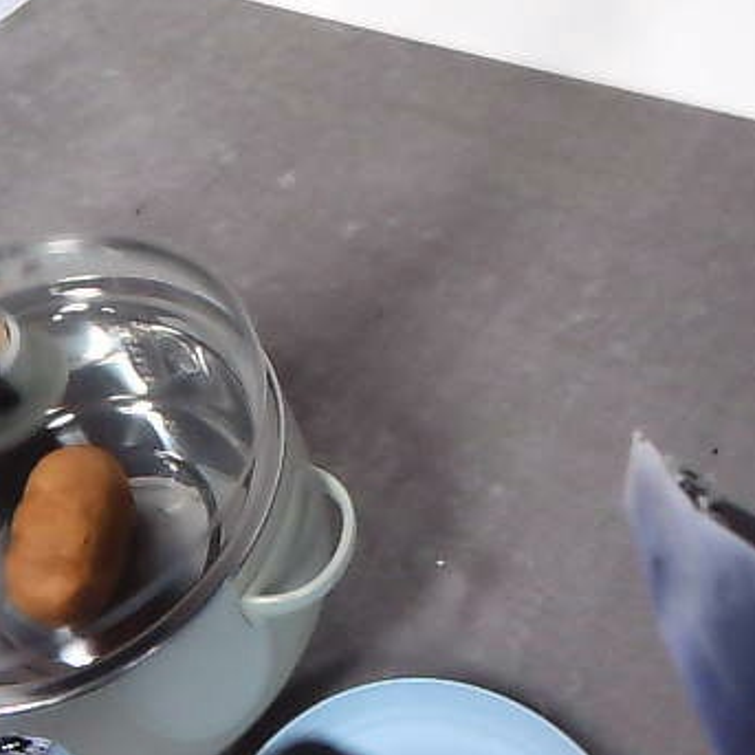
* **forward end effector travel left to the steamer @ (214, 630):** 223 mm
* **Wrist image vertical direction from the tool axis for the orange-brown potato @ (69, 531):** down
* **the lifted lid @ (126, 366) separation from fingertips:** 421 mm
